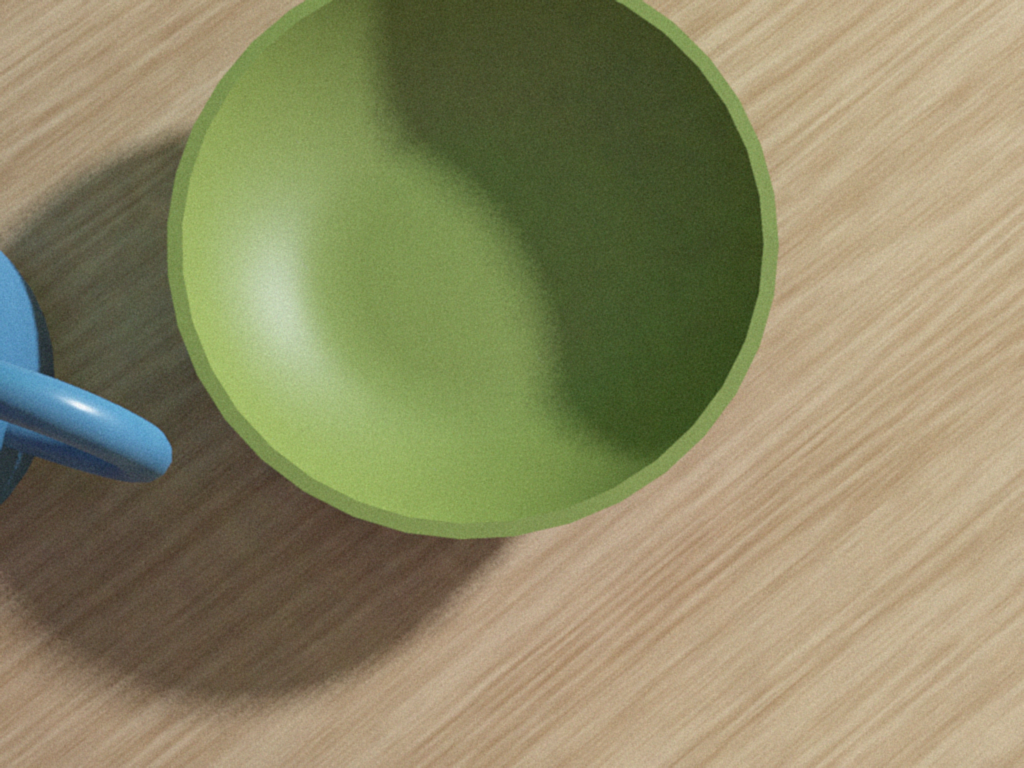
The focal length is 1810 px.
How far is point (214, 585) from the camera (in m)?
0.373
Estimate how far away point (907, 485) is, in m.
0.378
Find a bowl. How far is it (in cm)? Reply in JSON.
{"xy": [472, 255], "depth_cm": 38.4}
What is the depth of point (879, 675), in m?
0.369
